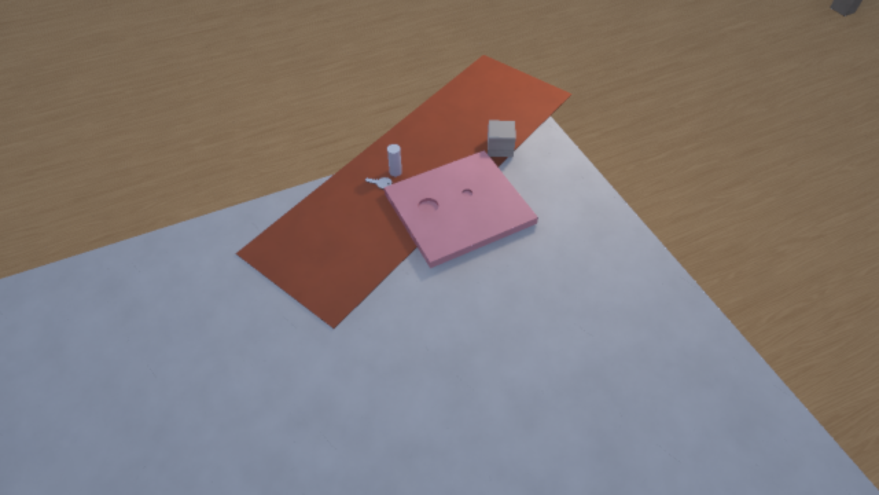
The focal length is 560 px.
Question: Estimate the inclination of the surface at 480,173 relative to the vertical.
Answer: About 90°

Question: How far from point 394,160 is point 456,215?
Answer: About 0.14 m

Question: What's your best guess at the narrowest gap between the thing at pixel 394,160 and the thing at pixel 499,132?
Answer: About 0.15 m

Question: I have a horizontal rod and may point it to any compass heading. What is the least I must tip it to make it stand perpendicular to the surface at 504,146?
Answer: About 0°

